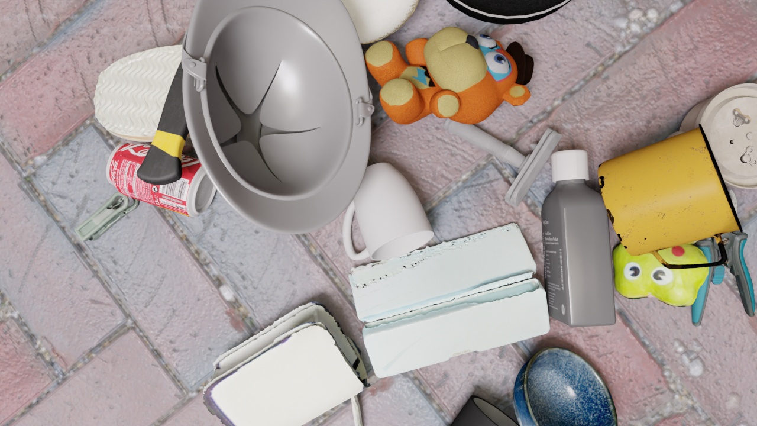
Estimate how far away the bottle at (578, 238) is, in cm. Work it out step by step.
Edge pixels: (572, 149), (581, 326)
Real span ≈ 18.2 cm
Span in the image = √((581 - 572)² + (326 - 149)²) = 177 px
Focal length ≈ 540 px
Distance = focal length × real span / span in the image = 540 × 18.2 / 177 = 55.5 cm
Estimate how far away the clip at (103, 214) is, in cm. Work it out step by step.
Edge pixels: (80, 239), (133, 198)
Real span ≈ 7.7 cm
Span in the image = √((133 - 80)² + (239 - 198)²) = 67 px
Distance = focal length × real span / span in the image = 540 × 7.7 / 67 = 62.1 cm
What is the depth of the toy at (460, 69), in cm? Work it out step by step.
Edge pixels: (366, 66), (533, 66)
Real span ≈ 17.4 cm
Span in the image = 533 - 366 = 167 px
Distance = focal length × real span / span in the image = 540 × 17.4 / 167 = 56.3 cm
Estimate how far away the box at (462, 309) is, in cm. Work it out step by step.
Edge pixels: (361, 333), (540, 283)
Real span ≈ 20.2 cm
Span in the image = √((540 - 361)² + (333 - 283)²) = 186 px
Distance = focal length × real span / span in the image = 540 × 20.2 / 186 = 58.6 cm
